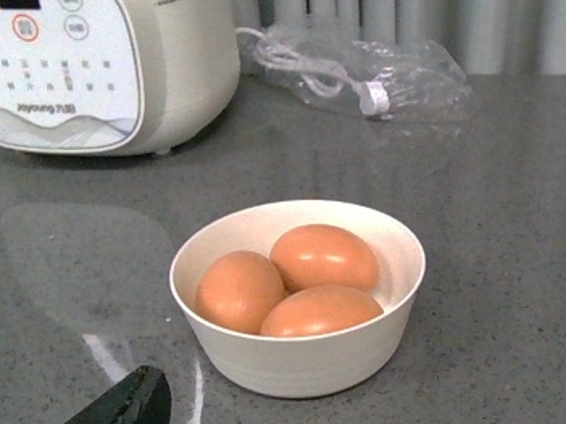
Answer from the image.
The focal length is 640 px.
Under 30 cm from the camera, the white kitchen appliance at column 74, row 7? Nope.
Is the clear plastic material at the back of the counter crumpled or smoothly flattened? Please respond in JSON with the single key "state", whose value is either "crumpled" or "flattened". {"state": "crumpled"}
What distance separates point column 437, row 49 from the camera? Roughly 62.4 cm.
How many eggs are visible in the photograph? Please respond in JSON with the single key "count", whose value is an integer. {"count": 3}
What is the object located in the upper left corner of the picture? It is a white kitchen appliance with a control panel on its front, resembling an electric cooker.
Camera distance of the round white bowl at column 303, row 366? Roughly 26.1 cm.
